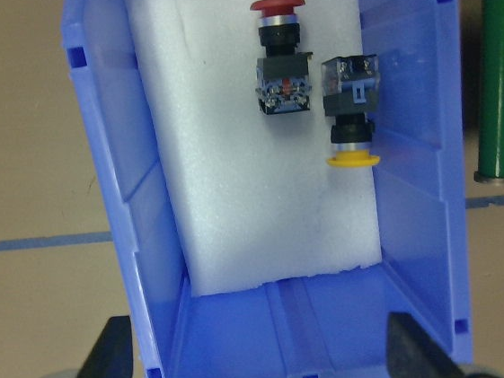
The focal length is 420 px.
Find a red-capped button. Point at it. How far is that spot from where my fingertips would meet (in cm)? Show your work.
Where the fingertips would meet: at (255, 324), depth ~ 16.0 cm
Red-capped button: at (284, 4), depth ~ 28.0 cm
Ahead = object depth - fingertip depth = 28.0 - 16.0 = 12.0 cm
Right of the fingertips ~ 2.8 cm
Down from the fingertips ~ -17.1 cm
Distance = sqrt(ahead**2 + right**2 + down**2) = sqrt(12.0**2 + 2.8**2 + (-17.1)**2) = 21.1 cm
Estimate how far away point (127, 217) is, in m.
0.232
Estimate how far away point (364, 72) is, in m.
0.283
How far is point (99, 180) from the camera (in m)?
0.226
